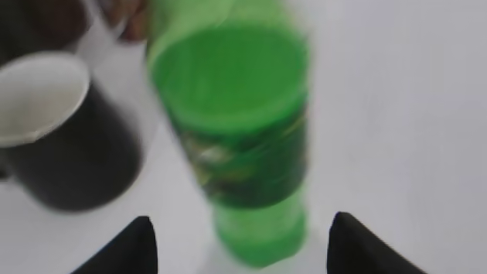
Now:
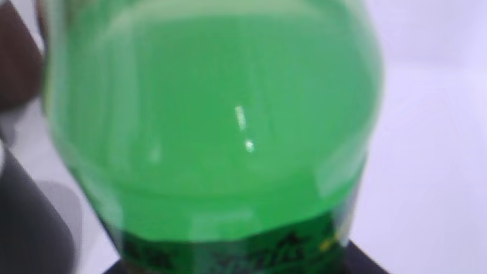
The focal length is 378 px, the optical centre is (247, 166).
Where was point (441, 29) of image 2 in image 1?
out of view
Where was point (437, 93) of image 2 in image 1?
out of view
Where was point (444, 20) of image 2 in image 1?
out of view
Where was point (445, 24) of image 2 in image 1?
out of view
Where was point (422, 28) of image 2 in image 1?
out of view
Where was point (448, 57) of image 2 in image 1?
out of view
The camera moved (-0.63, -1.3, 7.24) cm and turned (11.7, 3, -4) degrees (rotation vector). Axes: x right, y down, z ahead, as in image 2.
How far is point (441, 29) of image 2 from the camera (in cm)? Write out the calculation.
In image 1: out of view, so can't triangulate
Estimated depth ≈ 33.8 cm
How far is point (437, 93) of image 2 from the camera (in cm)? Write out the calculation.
In image 1: out of view, so can't triangulate
Estimated depth ≈ 33.2 cm
